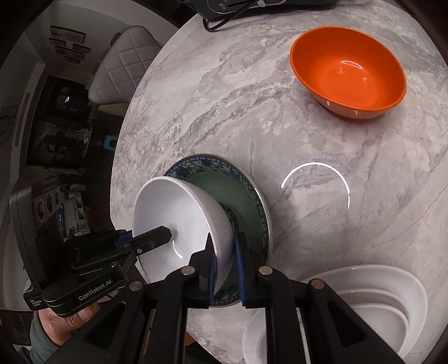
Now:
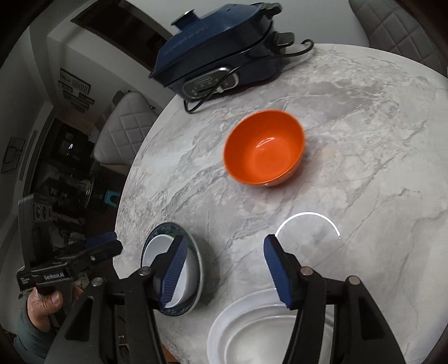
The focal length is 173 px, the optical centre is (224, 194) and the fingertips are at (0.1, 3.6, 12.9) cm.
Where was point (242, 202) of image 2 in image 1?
[307, 135]
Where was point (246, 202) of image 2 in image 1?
[314, 136]
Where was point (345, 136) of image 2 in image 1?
[422, 92]
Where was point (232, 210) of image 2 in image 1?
[292, 143]
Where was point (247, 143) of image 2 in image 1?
[318, 57]
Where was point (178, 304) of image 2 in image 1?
[218, 291]
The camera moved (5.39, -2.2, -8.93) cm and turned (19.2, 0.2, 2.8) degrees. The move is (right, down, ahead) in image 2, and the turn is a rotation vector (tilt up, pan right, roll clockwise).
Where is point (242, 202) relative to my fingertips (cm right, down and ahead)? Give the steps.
In image 1: (307, 135)
Lens distortion: too large to triangulate
Depth ≈ 25.0 cm
Right of the camera = (x - centre x) * depth / focal length = (242 - 224) * 25.0 / 173 = 2.6 cm
Down from the camera = (y - centre y) * depth / focal length = (202 - 194) * 25.0 / 173 = 1.2 cm
Offset = (right, down, depth) - fingertips = (2.6, 1.2, 25.0) - (0.1, 3.6, 12.9) = (2.5, -2.4, 12.1) cm
If I closed now, would that point be between the fingertips? no
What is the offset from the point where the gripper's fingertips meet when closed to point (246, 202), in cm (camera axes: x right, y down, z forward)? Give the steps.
In image 1: (314, 136)
Lens distortion: too large to triangulate
Depth ≈ 24.6 cm
Right of the camera = (x - centre x) * depth / focal length = (246 - 224) * 24.6 / 173 = 3.1 cm
Down from the camera = (y - centre y) * depth / focal length = (202 - 194) * 24.6 / 173 = 1.1 cm
Offset = (right, down, depth) - fingertips = (3.1, 1.1, 24.6) - (0.1, 3.6, 12.9) = (3.0, -2.5, 11.7) cm
If I closed now, would that point be between the fingertips? no
